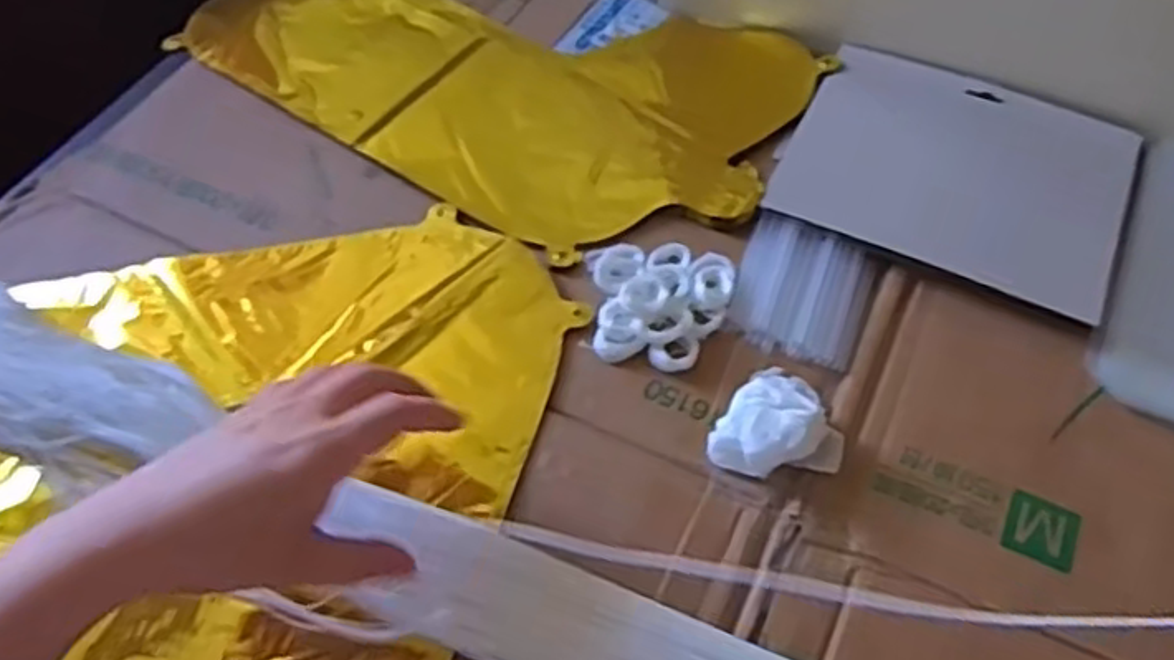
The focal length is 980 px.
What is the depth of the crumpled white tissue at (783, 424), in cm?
48.2
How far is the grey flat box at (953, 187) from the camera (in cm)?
59.3
